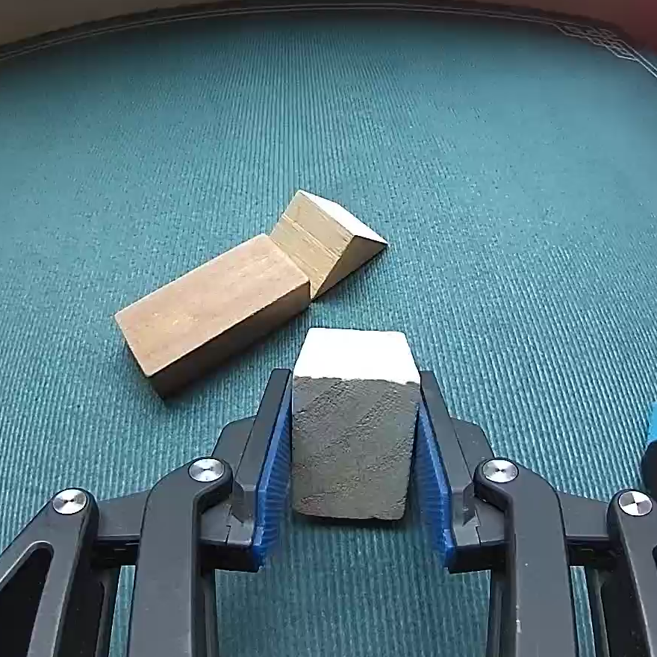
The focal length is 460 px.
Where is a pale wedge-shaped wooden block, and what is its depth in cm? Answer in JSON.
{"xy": [311, 246], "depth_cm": 15.7}
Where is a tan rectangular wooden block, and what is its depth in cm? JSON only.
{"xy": [215, 314], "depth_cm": 13.5}
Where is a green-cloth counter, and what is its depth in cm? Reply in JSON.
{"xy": [498, 175], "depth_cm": 21.0}
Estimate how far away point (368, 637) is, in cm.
8.9
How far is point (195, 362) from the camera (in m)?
0.131
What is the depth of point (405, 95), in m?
0.252
